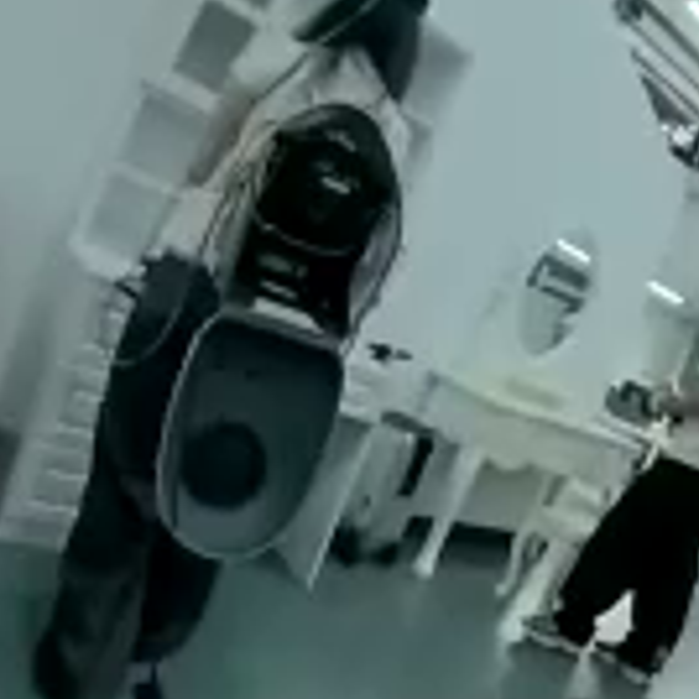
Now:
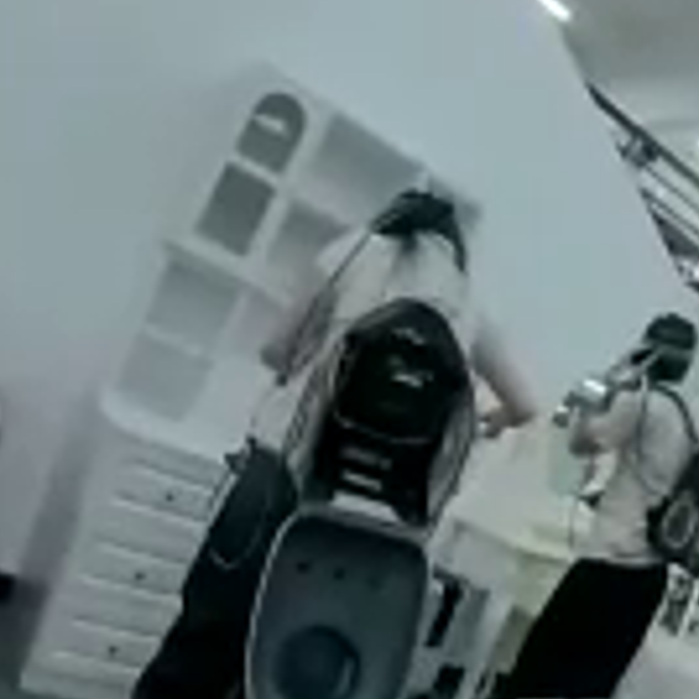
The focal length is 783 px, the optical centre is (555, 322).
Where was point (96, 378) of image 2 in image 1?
[67, 219]
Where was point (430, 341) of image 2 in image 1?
moved
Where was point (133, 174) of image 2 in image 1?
[106, 7]
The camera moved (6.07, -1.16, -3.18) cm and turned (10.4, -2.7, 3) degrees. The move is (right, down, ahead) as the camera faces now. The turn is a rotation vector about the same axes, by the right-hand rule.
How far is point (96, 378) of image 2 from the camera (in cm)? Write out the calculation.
In image 1: (67, 219)
Lens distortion: too large to triangulate
Depth by eye: about 216.4 cm
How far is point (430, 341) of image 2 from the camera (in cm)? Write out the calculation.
In image 1: it moved, so can't triangulate
Depth by eye: about 141.4 cm
